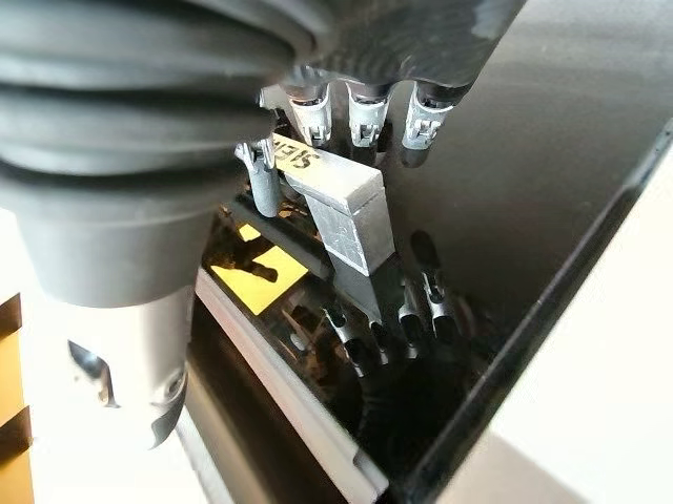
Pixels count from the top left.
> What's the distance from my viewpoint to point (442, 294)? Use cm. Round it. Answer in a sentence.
The z-distance from the camera to point (442, 294) is 15 centimetres.
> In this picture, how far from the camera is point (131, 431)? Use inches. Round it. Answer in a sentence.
Measured from the camera, point (131, 431) is 4 inches away.
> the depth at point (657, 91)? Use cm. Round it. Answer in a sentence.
Point (657, 91) has a depth from the camera of 16 centimetres.
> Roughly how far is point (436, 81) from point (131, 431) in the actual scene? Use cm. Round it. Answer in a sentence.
distance from point (436, 81) to point (131, 431) is roughly 14 centimetres
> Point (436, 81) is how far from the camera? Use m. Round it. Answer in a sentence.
The camera is separated from point (436, 81) by 0.10 metres.
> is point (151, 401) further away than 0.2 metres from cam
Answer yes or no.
no
